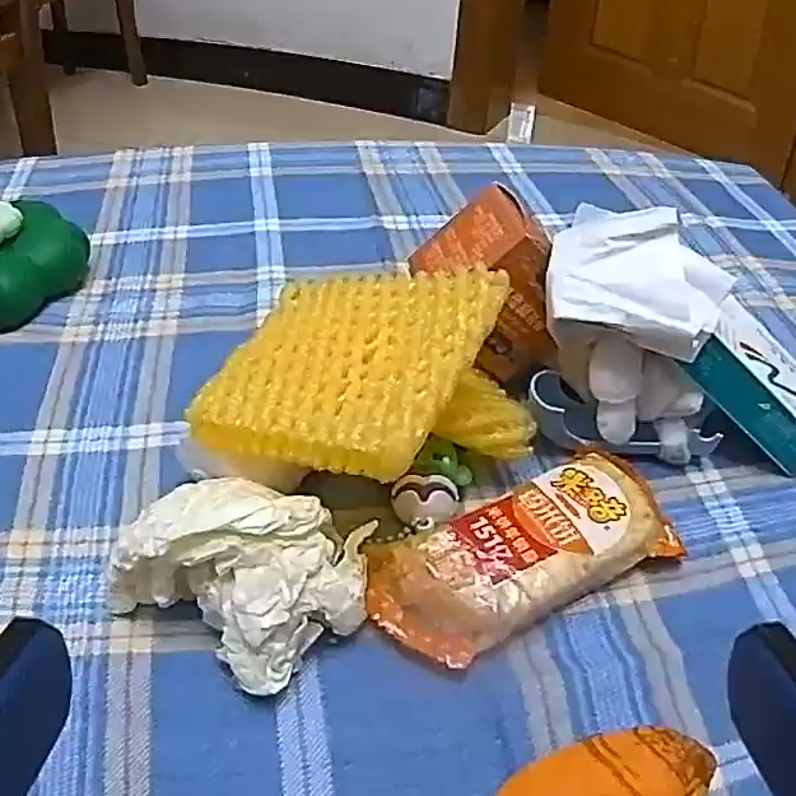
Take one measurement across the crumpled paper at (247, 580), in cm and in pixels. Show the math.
Real size ≈ 6.9 cm
Edges: (124, 526), (355, 629)
Size in pixels = √((355 - 124)² + (629 - 526)²) = 253 px
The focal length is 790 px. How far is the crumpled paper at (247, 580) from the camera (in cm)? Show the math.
Distance from the camera = focal length × real size / size in pixels = 790 × 6.9 / 253 = 21.5 cm
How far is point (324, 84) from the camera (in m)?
2.021
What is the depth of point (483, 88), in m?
1.869
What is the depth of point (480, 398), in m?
0.257
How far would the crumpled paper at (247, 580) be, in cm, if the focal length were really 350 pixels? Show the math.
Distance from the camera = focal length × real size / size in pixels = 350 × 6.9 / 253 = 9.5 cm
